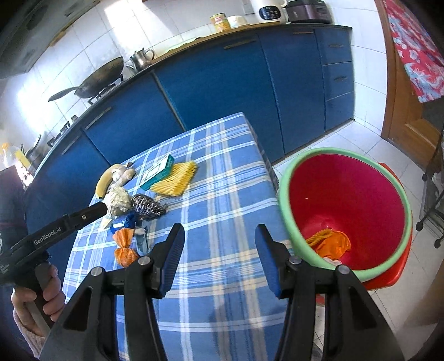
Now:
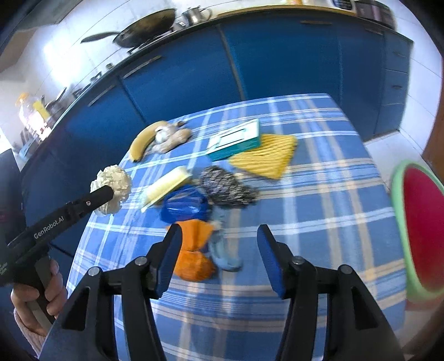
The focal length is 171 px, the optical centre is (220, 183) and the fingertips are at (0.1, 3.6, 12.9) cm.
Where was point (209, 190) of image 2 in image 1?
[134, 209]
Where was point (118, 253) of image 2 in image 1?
[92, 263]
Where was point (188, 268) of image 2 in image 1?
[124, 258]
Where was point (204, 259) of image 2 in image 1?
[132, 252]
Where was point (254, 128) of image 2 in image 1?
[165, 162]
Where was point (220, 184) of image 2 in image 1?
[140, 205]
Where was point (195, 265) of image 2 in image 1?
[127, 256]
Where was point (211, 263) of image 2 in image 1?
[136, 254]
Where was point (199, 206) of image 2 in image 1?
[129, 220]
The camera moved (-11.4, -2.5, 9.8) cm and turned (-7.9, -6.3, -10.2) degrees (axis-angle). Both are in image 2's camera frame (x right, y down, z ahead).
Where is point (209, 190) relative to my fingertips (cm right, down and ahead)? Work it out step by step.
Match in image 1: (134, 209)
Lens distortion: too large to triangulate
Estimated depth: about 20.2 cm
Right of the camera = (x - centre x) * depth / focal length = (209 - 220) * 20.2 / 171 = -1.3 cm
Down from the camera = (y - centre y) * depth / focal length = (190 - 183) * 20.2 / 171 = 0.8 cm
Offset = (right, down, depth) - fingertips = (-1.3, 0.8, 20.2) - (0.1, 3.6, 12.9) = (-1.4, -2.8, 7.3) cm
Is that point where the fingertips would close? no
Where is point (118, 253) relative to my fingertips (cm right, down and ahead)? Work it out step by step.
Match in image 1: (92, 263)
Lens distortion: too large to triangulate
Estimated depth: about 22.2 cm
Right of the camera: about -16.6 cm
Down from the camera: about 11.2 cm
Offset = (right, down, depth) - fingertips = (-16.6, 11.2, 22.2) - (0.1, 3.6, 12.9) = (-16.7, 7.6, 9.3) cm
Is that point where the fingertips would close? no
